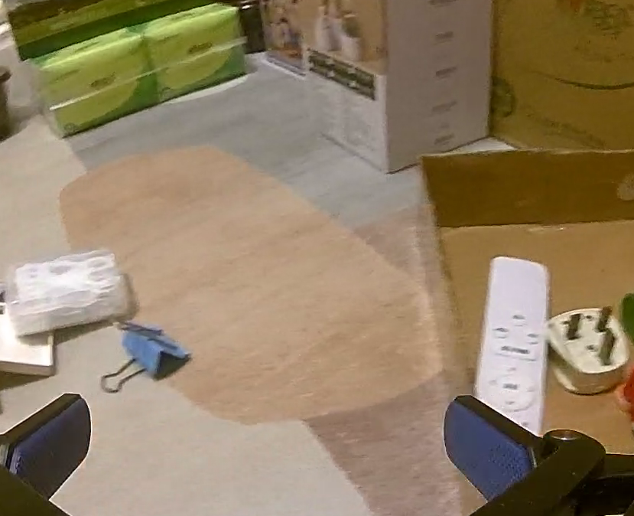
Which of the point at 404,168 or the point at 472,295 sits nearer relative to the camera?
the point at 472,295

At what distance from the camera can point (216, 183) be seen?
511 millimetres

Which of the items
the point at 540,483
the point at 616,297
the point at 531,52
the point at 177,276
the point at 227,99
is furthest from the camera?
the point at 227,99

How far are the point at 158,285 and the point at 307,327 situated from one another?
0.390 ft

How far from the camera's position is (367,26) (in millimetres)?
436

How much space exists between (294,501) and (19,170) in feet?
1.63

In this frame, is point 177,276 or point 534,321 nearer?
point 534,321

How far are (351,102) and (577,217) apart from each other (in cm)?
22.3

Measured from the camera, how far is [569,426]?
28.5 centimetres

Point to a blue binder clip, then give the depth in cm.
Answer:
(151, 353), 33.0 cm

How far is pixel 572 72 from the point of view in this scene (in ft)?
1.43

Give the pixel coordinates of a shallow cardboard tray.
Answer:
(576, 187)

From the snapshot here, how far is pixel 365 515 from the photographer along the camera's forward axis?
25.9cm

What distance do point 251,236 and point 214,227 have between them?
36 mm

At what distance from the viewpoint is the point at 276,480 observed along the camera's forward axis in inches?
10.93

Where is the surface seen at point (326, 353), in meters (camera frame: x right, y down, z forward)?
(0.006, 0.058, 0.345)

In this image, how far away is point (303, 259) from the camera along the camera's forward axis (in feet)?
1.37

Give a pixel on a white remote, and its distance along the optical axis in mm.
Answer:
(515, 340), 314 mm

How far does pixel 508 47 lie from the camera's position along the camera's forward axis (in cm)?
48.5

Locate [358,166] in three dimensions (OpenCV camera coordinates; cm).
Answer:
(3.8, -8.4, 52.0)

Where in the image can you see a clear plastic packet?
(67,292)

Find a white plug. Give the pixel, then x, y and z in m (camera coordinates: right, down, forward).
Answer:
(587, 351), at (0.156, 0.053, 0.299)
